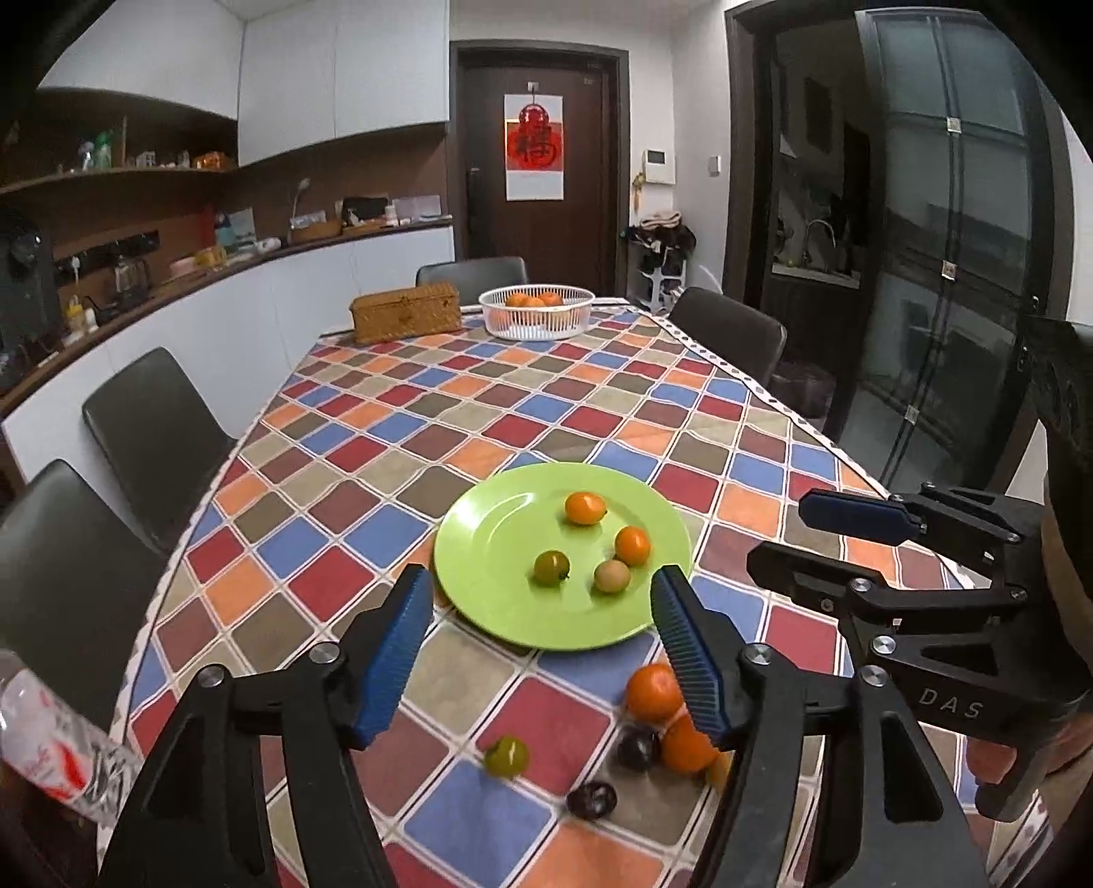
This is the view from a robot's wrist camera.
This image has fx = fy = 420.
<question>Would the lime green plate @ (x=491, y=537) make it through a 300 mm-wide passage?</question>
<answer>Yes</answer>
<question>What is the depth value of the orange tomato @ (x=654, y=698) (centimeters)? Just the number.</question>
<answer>22.2</answer>
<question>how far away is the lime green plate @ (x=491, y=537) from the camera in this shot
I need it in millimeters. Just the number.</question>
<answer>375</answer>
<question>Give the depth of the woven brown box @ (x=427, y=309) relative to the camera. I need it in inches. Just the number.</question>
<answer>34.8</answer>
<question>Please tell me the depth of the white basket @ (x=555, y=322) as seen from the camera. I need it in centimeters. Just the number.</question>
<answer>85.5</answer>
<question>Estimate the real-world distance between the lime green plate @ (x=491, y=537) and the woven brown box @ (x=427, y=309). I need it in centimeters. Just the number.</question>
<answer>69.1</answer>
